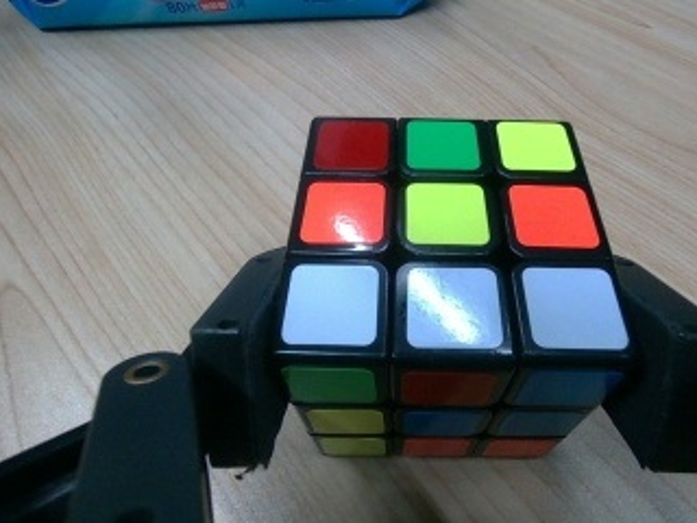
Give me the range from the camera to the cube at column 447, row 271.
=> 70mm
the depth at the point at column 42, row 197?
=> 174mm
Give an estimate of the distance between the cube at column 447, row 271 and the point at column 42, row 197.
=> 161mm
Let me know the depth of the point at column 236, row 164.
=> 178mm
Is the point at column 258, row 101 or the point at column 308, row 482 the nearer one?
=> the point at column 308, row 482
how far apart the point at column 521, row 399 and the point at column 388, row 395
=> 21mm
